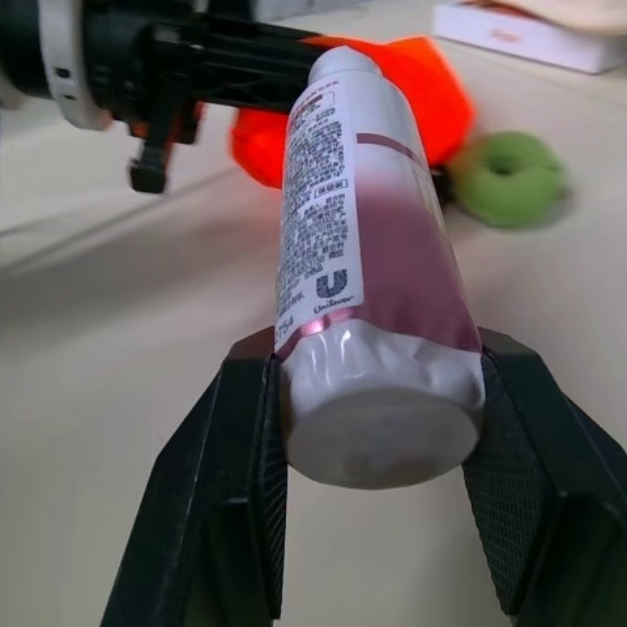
Input: If you trim the photo inward from its left edge, which gets cut off first, the green tag at pixel (508, 178) or the white tube?
Output: the white tube
Input: Would a robot be mistaken if it reported that the white tube appears right of the green tag at pixel (508, 178) in the camera image?
Output: yes
Input: With a depth crop keeping only points closer than some threshold, which of the green tag at pixel (508, 178) or the white tube could be kept while the other is removed?
Output: the white tube
Input: If two balls were rolled at equal speed straight from the camera, one to the white tube and one to the green tag at pixel (508, 178), which object would be hit first, the white tube or the green tag at pixel (508, 178)?
Output: the white tube
